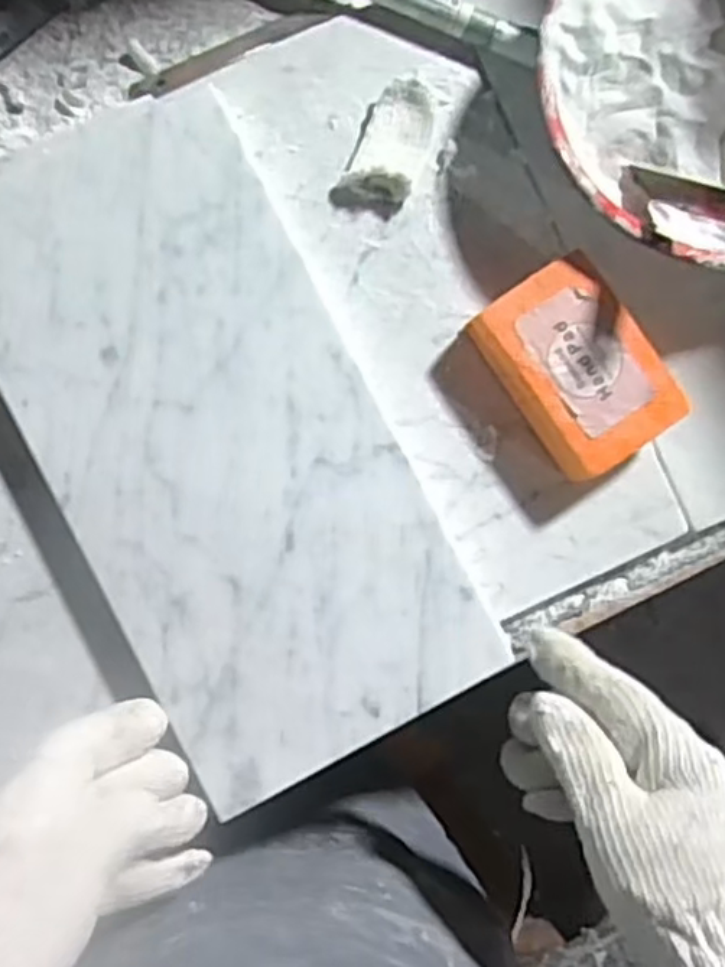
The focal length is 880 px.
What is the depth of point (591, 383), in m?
0.401
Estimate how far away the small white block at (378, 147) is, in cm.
42.7
